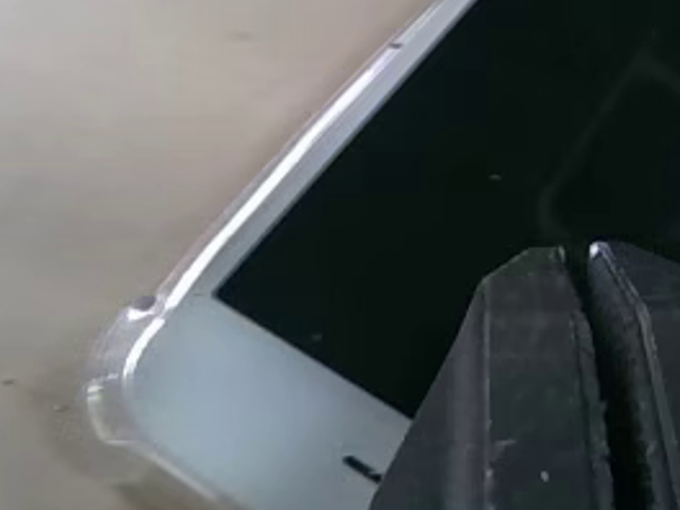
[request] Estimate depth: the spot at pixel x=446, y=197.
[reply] 4.6 in
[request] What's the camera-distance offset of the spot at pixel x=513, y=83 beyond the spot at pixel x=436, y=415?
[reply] 2.1 in
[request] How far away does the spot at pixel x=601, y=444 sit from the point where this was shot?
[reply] 2.5 in
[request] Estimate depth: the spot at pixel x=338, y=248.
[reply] 4.4 in
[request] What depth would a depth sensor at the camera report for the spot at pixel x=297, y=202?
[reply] 4.5 in
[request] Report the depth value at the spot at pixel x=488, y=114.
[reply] 4.9 in
